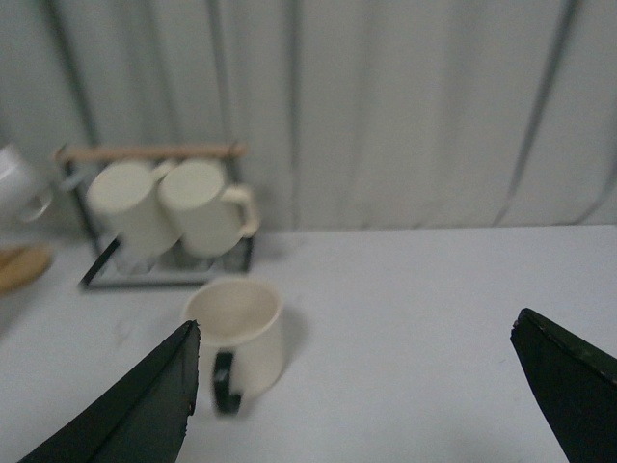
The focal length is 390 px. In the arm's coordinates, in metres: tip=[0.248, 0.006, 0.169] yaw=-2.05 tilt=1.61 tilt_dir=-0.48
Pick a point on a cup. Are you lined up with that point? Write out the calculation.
Cup: pixel (236, 311)
Where the gripper would land, going straight down: below the image
Gap right in the image ≈ -0.097 m
Gap up in the image ≈ 0.263 m
Image right, in the arm's axes = (cos(yaw), sin(yaw)) = (cos(-2.05), sin(-2.05)) = (-0.461, -0.887)
Image up, in the arm's axes = (-sin(yaw), cos(yaw)) = (0.887, -0.461)
Move = gap right × image right + gap up × image up = -0.097 × (-0.461, -0.887) + 0.263 × (0.887, -0.461) = (0.278, -0.035) m
New position = tip + move = (0.248, 0.006) + (0.278, -0.035) = (0.526, -0.029) m
Distance to move = √(0.278² + (-0.035)²) = 0.280 m
Lined up (within 0.02 m)? 0.280 ≥ 0.02, so no
